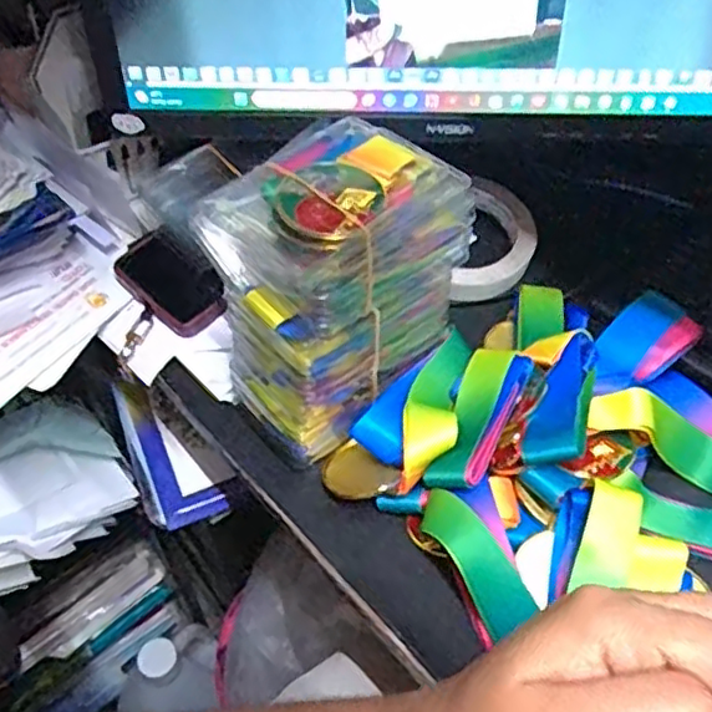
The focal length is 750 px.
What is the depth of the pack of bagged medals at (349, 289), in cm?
39.1
